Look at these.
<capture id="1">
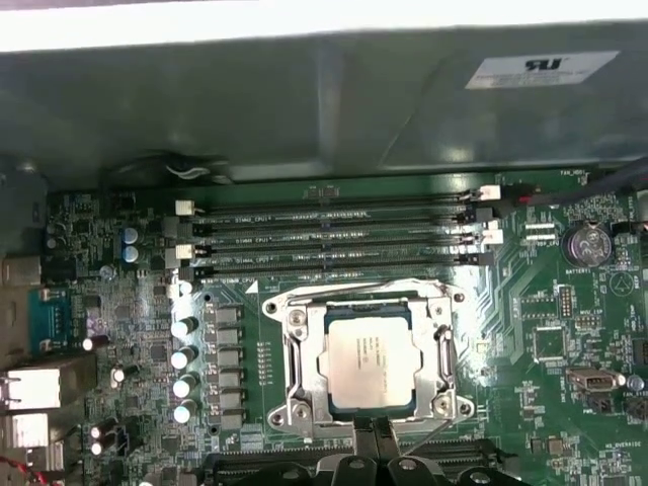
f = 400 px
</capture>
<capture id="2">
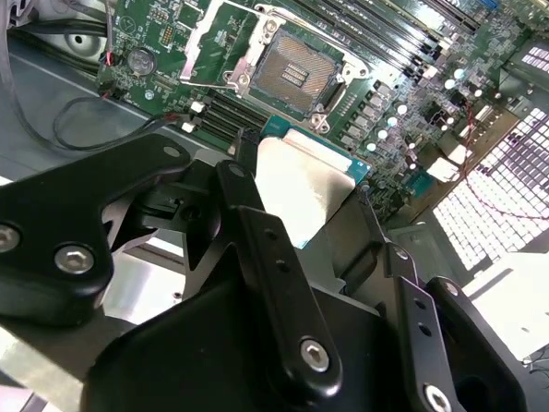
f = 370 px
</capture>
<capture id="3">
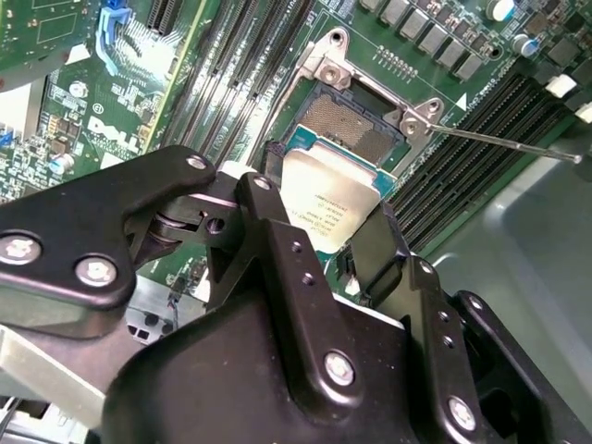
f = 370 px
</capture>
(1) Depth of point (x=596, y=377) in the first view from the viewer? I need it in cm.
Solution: 18.8
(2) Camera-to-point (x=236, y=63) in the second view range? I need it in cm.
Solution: 29.2
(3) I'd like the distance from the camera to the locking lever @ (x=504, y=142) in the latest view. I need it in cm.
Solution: 13.3
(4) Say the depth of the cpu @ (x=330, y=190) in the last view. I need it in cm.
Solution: 14.6
